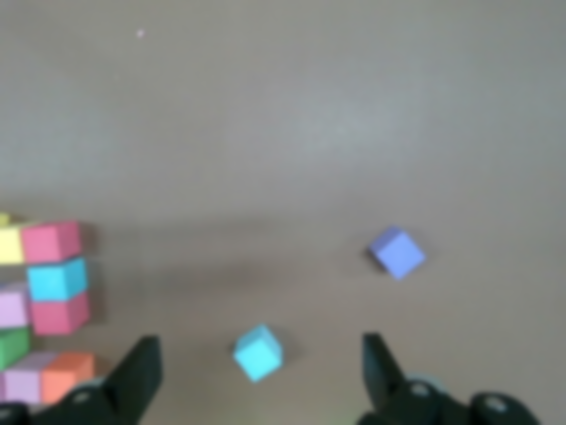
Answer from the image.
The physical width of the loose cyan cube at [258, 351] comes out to 7.6 centimeters.
